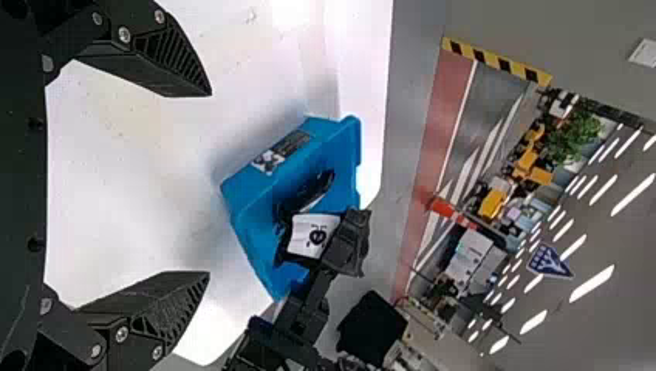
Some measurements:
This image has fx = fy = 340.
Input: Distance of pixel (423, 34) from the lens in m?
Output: Roughly 2.3 m
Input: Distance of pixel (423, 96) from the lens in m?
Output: Roughly 2.8 m
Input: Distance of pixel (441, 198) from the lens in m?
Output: Roughly 4.9 m
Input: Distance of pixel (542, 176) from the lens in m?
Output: Roughly 8.6 m
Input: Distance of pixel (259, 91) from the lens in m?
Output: Roughly 0.4 m
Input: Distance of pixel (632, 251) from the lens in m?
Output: Roughly 4.5 m
